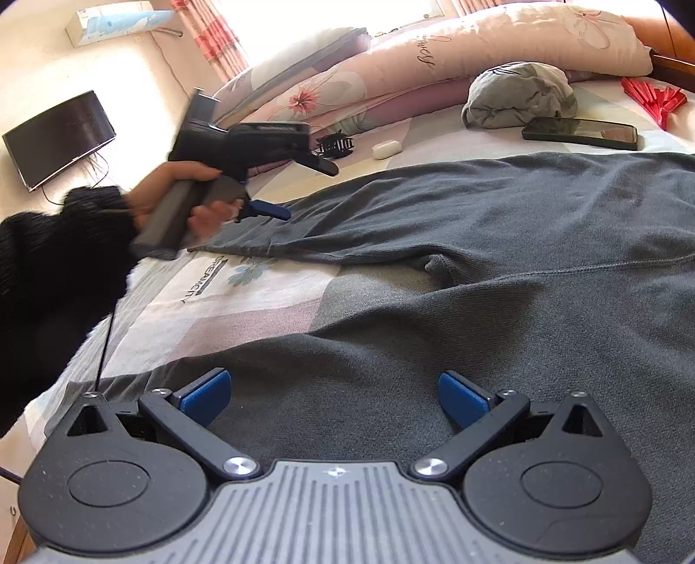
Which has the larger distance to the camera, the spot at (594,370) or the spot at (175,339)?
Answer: the spot at (175,339)
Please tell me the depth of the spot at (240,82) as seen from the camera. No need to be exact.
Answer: 32 inches
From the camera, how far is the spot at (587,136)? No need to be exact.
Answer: 10 inches
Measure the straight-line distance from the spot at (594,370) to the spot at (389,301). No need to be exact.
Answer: 5 inches
